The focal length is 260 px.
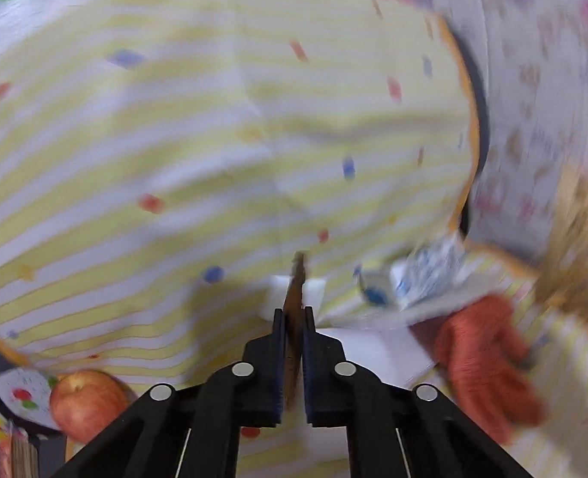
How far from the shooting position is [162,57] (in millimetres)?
116

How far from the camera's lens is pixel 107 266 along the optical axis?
13.2cm

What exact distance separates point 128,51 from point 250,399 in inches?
7.36

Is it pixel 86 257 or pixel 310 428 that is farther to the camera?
pixel 310 428

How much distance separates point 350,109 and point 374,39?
9.5cm

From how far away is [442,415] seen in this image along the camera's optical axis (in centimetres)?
5.1

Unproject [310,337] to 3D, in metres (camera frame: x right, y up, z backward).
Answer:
(0.006, -0.036, -0.093)

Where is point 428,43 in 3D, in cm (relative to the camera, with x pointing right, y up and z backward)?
(15.9, 23.4, -21.9)

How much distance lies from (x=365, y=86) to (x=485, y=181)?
46.4 cm

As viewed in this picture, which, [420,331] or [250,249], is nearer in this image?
[250,249]

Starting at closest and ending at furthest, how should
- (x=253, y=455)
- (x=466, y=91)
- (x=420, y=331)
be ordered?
(x=253, y=455)
(x=420, y=331)
(x=466, y=91)

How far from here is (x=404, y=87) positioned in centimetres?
21.1

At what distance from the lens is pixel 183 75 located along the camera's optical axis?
0.414 ft

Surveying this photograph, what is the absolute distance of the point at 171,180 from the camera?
139 mm

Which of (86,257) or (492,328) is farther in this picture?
(492,328)

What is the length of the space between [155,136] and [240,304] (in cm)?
14.2

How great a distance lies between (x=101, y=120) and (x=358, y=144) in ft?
0.609

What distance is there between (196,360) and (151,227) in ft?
0.405

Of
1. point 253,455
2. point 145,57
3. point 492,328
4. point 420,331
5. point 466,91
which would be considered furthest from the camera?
point 466,91

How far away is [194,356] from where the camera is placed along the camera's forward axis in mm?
195

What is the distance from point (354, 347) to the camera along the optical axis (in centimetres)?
21.1

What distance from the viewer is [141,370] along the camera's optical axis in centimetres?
18.1

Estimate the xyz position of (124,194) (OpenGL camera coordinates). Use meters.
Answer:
(-0.096, 0.026, -0.127)
